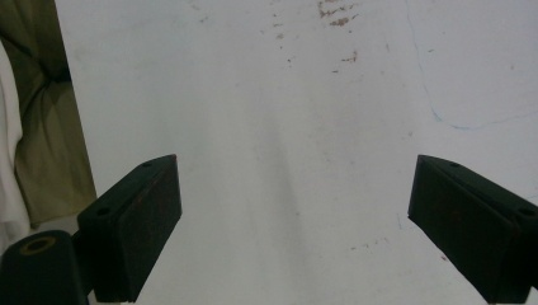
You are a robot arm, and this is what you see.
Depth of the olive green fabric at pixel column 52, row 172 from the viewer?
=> ~32.0 cm
